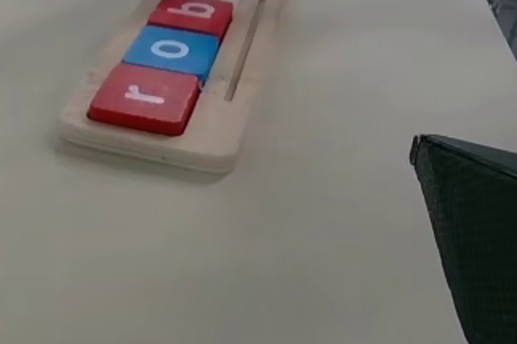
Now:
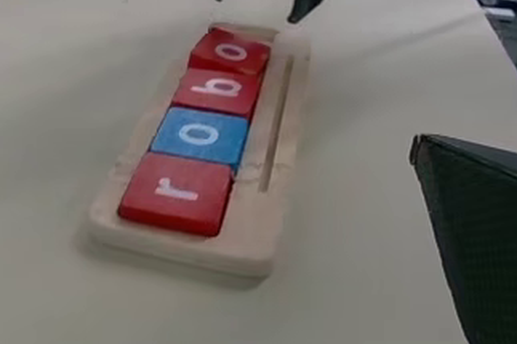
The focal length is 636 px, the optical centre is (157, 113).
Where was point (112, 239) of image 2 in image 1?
[83, 139]
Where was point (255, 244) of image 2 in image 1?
[217, 143]
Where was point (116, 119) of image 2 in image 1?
[93, 40]
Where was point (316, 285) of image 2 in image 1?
[274, 183]
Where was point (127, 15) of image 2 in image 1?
out of view
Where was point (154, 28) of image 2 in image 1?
out of view
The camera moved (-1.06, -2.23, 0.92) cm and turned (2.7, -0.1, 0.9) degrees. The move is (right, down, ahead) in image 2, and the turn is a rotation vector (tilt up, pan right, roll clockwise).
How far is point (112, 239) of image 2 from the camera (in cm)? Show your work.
In image 1: (83, 139)
Lens distortion: small
Corrected for the turn = (83, 139) rotated by (-2.7, 0.1, -0.9) degrees = (85, 170)
Shift in y = 170 − 239 = -69 px
Pixels from centre = 170 − 113 = 57 px
Depth = (focal length × move down − pixels from centre × move ahead) / shift = (636 × (-2.23) − 57 × 0.92) / (-69) = (-1418.28 − 52.44) / (-69) = -1470.72 / (-69) = 21.3 cm
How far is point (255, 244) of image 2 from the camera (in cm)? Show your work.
In image 1: (217, 143)
Lens distortion: small
Corrected for the turn = (217, 143) rotated by (-2.7, 0.1, -0.9) degrees = (219, 172)
Shift in y = 172 − 244 = -72 px
Pixels from centre = 172 − 113 = 59 px
Depth = (focal length × move down − pixels from centre × move ahead) / shift = (636 × (-2.23) − 59 × 0.92) / (-72) = (-1418.28 − 54.28) / (-72) = -1472.56 / (-72) = 20.5 cm
